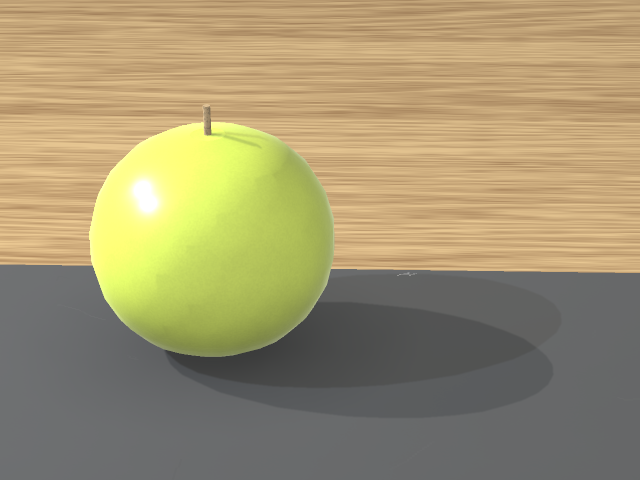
(1) At what distance from the camera does the spot at (x=340, y=206) appear?
A) 148 cm
B) 314 cm
Solution: B)
(2) Which one's further back, the spot at (x=78, y=51) or the spot at (x=20, y=231)?
A) the spot at (x=20, y=231)
B) the spot at (x=78, y=51)
Solution: B)
(3) Depth difference? the spot at (x=423, y=44) vs. the spot at (x=570, y=241).
A) 100 cm
B) 60 cm
Solution: B)
(4) Less than 600 cm from the camera: is that where the spot at (x=574, y=203) is?
A) Yes
B) No
Solution: A)
(5) I want to know how far the spot at (x=112, y=155) is from the camera.
A) 331 cm
B) 202 cm
C) 542 cm
Solution: A)
